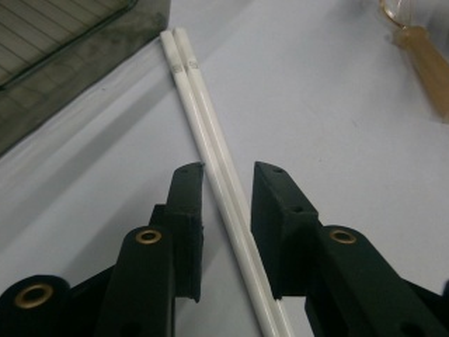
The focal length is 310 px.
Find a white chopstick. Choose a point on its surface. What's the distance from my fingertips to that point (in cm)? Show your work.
Where the fingertips would meet: at (226, 188), depth ≈ 11.4 cm
White chopstick: at (223, 180), depth ≈ 14.5 cm
Forward = object depth − fingertip depth = 14.5 − 11.4 = 3.1 cm
Right of the fingertips ≈ 0.1 cm
Down from the fingertips ≈ -0.2 cm
Straight-line distance = √(forward² + right² + down²) = √(3.1² + 0.1² + (-0.2)²) = 3.1 cm
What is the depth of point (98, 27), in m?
0.13
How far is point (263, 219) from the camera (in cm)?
8.7
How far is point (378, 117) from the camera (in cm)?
18.4
